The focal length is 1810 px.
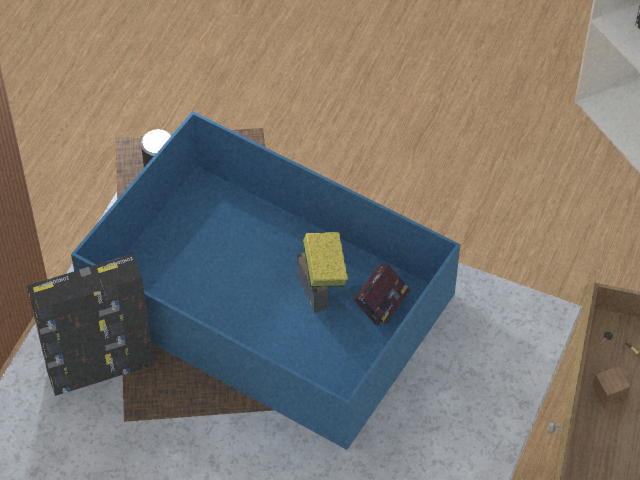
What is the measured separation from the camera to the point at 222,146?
3.56m

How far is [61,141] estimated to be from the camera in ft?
15.22

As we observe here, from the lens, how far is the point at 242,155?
354.3 cm

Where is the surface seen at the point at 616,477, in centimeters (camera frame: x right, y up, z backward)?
(60.2, -48.2, -367.4)

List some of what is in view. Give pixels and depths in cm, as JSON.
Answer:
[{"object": "box", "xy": [382, 294], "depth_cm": 342.9}]

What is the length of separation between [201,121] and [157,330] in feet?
1.43

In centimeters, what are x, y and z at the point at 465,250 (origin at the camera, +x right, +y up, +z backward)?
(35.8, -2.6, -444.8)

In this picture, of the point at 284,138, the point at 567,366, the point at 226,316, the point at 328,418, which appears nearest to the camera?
the point at 328,418

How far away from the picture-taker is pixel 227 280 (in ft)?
11.52

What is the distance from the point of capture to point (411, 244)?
3.44 m

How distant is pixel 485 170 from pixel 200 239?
4.027 feet

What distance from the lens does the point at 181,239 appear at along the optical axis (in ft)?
11.70

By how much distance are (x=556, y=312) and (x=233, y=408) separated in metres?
0.65

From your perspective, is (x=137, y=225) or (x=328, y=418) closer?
(x=328, y=418)

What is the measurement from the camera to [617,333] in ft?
12.70

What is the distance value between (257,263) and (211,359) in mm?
273

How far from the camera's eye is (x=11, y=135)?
12.664ft

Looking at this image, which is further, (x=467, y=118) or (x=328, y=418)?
(x=467, y=118)
